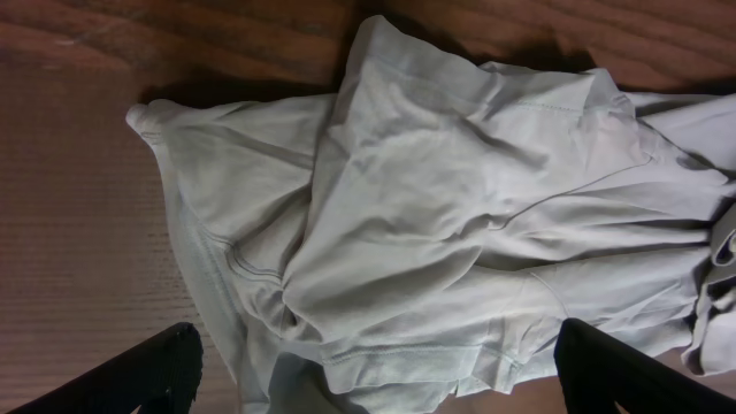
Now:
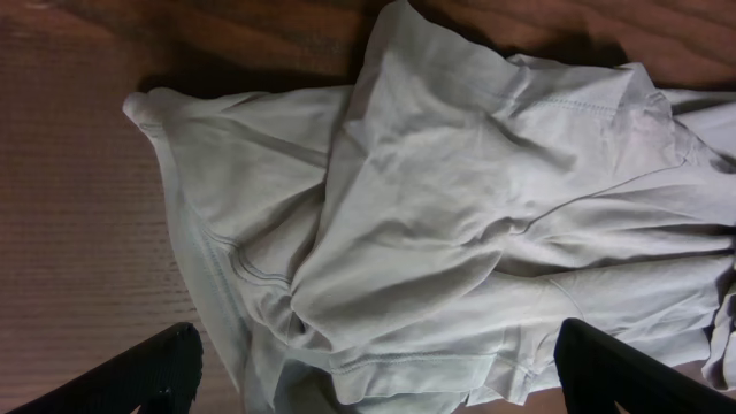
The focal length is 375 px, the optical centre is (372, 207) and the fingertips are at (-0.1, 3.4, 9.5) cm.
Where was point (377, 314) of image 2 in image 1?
[364, 306]
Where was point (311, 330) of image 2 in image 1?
[302, 322]
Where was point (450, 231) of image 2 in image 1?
[430, 227]
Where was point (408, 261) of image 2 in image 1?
[392, 256]
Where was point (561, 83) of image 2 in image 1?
[530, 87]
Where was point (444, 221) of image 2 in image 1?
[424, 217]
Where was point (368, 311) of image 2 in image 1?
[355, 303]
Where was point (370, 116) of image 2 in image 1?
[352, 121]
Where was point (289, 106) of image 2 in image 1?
[277, 113]
